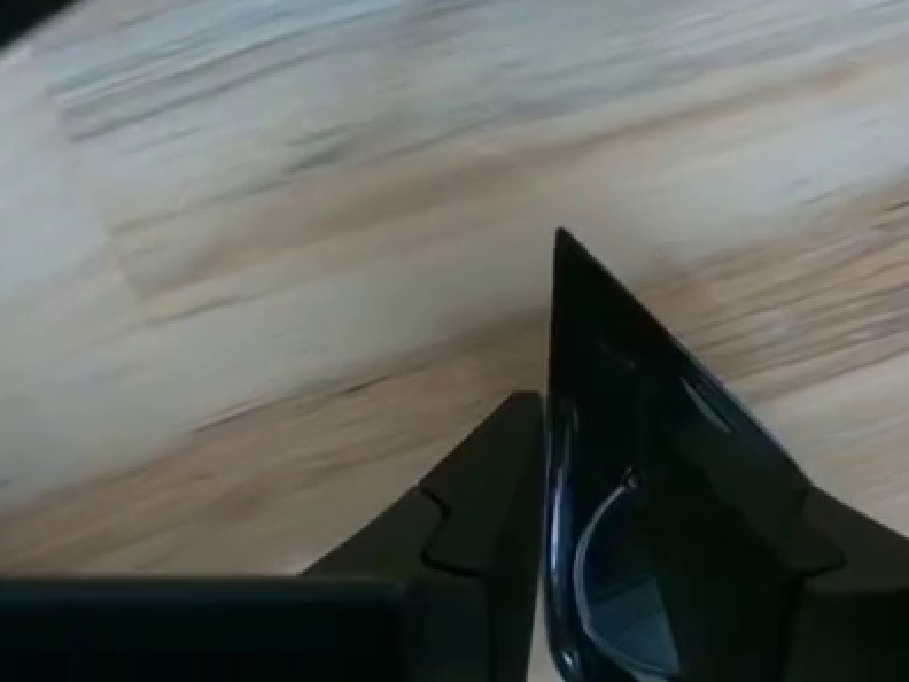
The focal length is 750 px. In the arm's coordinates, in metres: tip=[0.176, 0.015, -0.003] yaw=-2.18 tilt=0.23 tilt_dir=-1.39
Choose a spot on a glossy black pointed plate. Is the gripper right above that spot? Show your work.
Glossy black pointed plate: at (641, 465)
Going straight down, the gripper lands at: (594, 431)
Offset right in the image: about 0.004 m
Offset up in the image: about -0.001 m
Image right, in the arm's axes = (cos(yaw), sin(yaw)) = (cos(-2.18), sin(-2.18)) = (-0.572, -0.820)
Image up, in the arm's axes = (-sin(yaw), cos(yaw)) = (0.820, -0.572)
Move = offset right * image right + offset up * image up = 0.004 * (-0.572, -0.820) + (-0.001) * (0.820, -0.572) = (-0.003, -0.003) m
Goal = tip + move = (0.176, 0.015) + (-0.003, -0.003) = (0.173, 0.012) m
Length of the move = sqrt((-0.003)^2 + (-0.003)^2) = 0.004 m
Lined up (within 0.02 m)? 0.004 < 0.02, so yes
